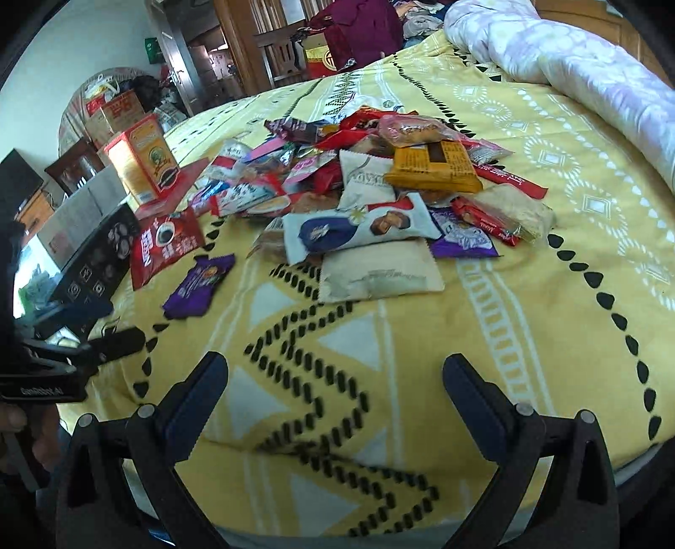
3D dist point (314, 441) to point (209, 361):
0.058 metres
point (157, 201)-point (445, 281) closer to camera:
point (445, 281)
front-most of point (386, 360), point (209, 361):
point (209, 361)
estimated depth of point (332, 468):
0.101 metres
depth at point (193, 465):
0.103 metres
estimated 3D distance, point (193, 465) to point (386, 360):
0.125 metres
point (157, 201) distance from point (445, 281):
0.420 metres
